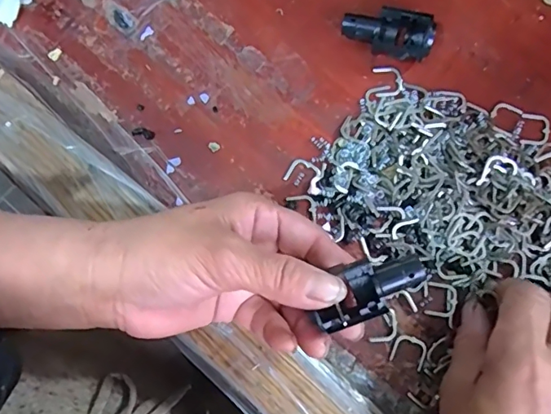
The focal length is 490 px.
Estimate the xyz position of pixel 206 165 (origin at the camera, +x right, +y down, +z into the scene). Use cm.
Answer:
(-4.2, -2.5, 29.4)

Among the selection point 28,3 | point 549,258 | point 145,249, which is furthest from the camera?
point 28,3

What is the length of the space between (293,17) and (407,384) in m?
0.230

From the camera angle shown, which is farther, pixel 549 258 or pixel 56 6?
pixel 56 6

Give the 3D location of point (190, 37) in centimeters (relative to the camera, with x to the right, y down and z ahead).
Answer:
(-5.4, -10.7, 30.8)

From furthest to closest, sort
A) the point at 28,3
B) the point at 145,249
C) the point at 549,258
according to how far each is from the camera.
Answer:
the point at 28,3 > the point at 549,258 > the point at 145,249

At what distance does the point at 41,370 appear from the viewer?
27.1 centimetres

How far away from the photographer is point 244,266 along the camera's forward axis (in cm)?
19.5

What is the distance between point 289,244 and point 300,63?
0.430 ft

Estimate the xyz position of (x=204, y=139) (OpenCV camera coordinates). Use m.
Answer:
(-0.043, -0.041, 0.297)

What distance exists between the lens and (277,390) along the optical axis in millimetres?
257

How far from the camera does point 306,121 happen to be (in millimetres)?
298

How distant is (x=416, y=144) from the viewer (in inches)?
11.21

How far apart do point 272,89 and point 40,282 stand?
6.81 inches

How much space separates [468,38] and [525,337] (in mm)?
185

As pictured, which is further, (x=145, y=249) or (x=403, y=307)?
(x=403, y=307)

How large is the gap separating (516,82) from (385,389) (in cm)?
19.8

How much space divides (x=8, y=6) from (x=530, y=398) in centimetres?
36.1

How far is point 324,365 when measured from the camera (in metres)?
0.260

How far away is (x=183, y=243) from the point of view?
7.83 inches

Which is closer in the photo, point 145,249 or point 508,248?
point 145,249

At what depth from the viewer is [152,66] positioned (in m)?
0.306

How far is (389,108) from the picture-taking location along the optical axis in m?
0.294
